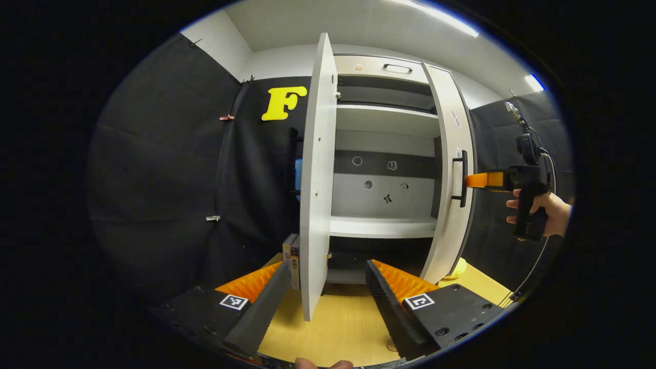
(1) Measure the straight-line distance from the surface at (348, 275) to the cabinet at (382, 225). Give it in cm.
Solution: 23.6 centimetres
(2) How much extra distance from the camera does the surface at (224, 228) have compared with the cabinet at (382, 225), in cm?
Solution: 29.4 centimetres
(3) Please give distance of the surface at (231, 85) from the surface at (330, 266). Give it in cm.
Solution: 141.4 centimetres
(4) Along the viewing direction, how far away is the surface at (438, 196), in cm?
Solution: 63.2 centimetres
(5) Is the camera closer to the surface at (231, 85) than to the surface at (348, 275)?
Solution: no
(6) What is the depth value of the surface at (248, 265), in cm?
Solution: 88.2 centimetres
